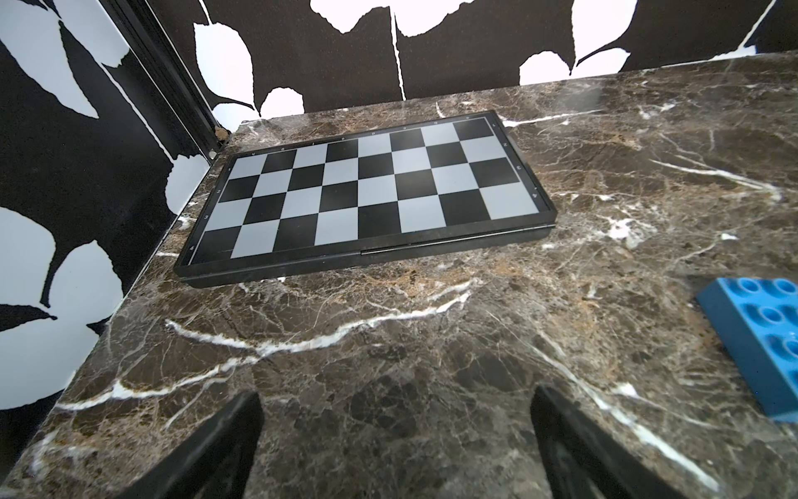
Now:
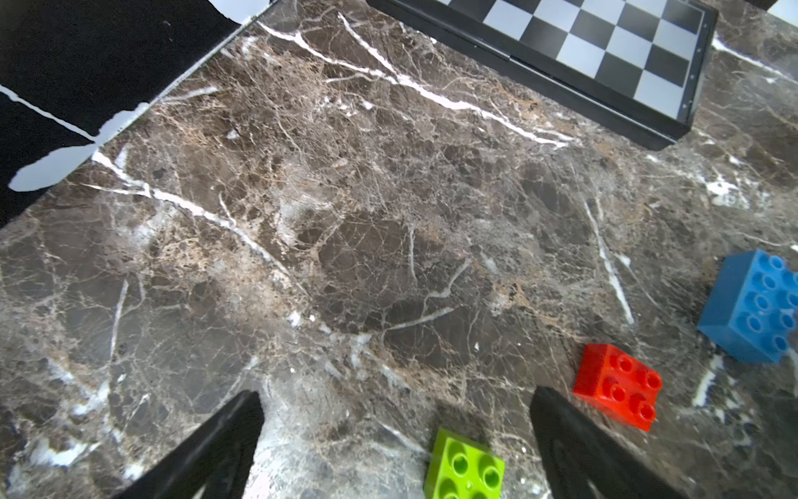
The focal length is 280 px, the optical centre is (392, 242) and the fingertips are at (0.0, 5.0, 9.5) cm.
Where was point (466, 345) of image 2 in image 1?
out of view
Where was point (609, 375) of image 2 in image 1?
out of view
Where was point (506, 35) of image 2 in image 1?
[343, 241]
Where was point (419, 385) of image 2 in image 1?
out of view
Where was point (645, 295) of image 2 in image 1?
[686, 421]
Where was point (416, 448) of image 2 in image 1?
out of view
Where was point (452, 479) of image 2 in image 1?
out of view
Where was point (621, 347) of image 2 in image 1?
out of view
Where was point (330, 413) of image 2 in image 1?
out of view
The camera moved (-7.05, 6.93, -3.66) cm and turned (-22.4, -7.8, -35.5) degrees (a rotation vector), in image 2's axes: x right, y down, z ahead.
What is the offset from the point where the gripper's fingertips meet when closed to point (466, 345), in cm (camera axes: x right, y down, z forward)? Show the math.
Same point in image 1: out of view, so can't triangulate
Depth ≈ 17.6 cm
Right of the camera ≈ 4.7 cm
Down from the camera ≈ 6.1 cm
Offset = (right, down, depth) − fingertips = (4.7, 6.1, 17.6) − (0.0, 5.0, 9.5) = (4.7, 1.1, 8.1) cm
Between the fingers? no
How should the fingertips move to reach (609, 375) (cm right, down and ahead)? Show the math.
Same point in image 1: out of view, so can't triangulate
Depth ≈ 15.9 cm
Right of the camera ≈ 12.4 cm
Down from the camera ≈ 7.1 cm
Offset = (right, down, depth) − fingertips = (12.4, 7.1, 15.9) − (0.0, 5.0, 9.5) = (12.4, 2.1, 6.4) cm
Between the fingers? no
